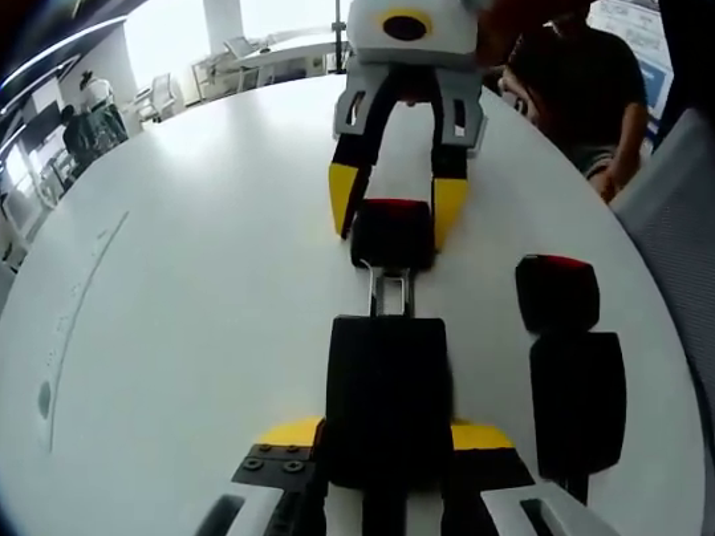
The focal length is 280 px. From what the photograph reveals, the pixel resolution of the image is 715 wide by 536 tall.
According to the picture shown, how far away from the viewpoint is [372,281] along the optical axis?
16.2 cm

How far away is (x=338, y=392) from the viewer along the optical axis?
9.8 cm

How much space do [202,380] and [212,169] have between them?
244mm

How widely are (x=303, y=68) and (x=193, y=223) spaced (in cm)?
293.0

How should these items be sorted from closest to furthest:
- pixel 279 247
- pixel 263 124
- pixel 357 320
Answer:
pixel 357 320 < pixel 279 247 < pixel 263 124

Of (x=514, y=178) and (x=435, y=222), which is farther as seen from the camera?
(x=514, y=178)

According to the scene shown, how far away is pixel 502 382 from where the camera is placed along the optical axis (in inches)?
4.83

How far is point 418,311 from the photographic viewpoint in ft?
0.503

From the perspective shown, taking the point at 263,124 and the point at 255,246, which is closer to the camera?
the point at 255,246

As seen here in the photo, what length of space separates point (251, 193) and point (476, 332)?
0.216 m

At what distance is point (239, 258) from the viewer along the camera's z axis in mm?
188

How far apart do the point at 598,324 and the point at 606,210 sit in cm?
16.6

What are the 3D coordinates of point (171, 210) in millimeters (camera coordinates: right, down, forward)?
(-193, -62, 242)

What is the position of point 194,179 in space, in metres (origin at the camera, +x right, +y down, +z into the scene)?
(-0.189, -0.103, 0.274)

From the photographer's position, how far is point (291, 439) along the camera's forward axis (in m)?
0.083

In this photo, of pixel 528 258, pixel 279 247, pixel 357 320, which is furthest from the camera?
pixel 279 247

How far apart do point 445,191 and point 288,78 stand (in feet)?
8.973

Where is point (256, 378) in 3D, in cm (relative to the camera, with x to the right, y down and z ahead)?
(-5.5, 5.8, 13.5)

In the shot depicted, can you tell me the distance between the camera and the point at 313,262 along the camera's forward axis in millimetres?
181

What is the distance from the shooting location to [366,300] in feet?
0.526

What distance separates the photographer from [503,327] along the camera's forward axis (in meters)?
0.143

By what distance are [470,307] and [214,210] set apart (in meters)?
0.224

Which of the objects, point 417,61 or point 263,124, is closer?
point 417,61
